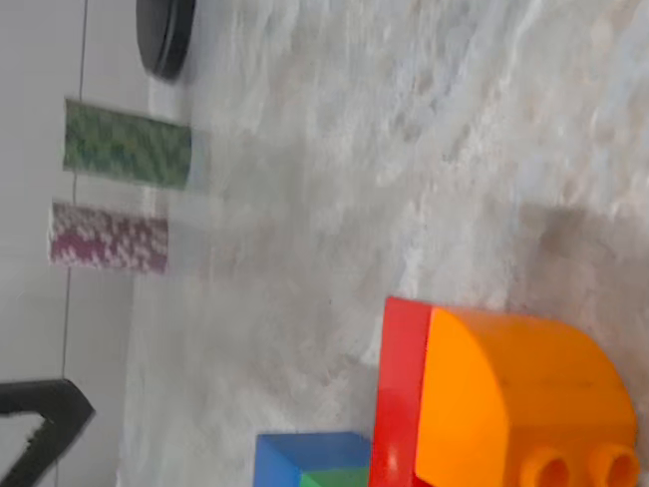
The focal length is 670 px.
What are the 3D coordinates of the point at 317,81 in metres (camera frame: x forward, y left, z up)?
(0.299, -0.001, 0.059)

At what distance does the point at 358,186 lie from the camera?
25.5 centimetres

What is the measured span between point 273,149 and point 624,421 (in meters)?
0.250

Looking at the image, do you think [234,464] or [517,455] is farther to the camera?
[234,464]

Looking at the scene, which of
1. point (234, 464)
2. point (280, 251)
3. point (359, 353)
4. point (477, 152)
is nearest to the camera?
point (477, 152)

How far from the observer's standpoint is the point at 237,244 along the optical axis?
384 millimetres

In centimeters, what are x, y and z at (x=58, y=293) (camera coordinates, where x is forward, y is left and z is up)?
(73.6, 23.3, -5.2)

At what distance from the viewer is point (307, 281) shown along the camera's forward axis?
291 mm

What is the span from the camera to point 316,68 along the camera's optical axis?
0.994ft

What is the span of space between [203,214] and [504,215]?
301 mm

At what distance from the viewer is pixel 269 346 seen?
325 mm

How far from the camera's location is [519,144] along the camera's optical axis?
0.551 feet

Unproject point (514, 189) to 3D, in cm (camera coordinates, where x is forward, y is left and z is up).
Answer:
(16.7, -4.7, 1.3)

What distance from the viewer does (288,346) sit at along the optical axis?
30.2 centimetres

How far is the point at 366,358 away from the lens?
0.235 m

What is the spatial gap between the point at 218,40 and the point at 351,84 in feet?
0.658

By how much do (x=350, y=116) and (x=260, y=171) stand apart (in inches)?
3.89

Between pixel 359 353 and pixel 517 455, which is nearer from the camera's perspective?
pixel 517 455

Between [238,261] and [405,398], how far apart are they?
0.249 m

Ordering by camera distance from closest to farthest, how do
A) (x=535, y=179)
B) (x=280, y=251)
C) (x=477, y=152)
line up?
1. (x=535, y=179)
2. (x=477, y=152)
3. (x=280, y=251)

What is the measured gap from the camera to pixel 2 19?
0.712 metres

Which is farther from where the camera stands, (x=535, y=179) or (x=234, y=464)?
(x=234, y=464)

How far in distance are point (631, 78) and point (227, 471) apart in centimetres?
29.8
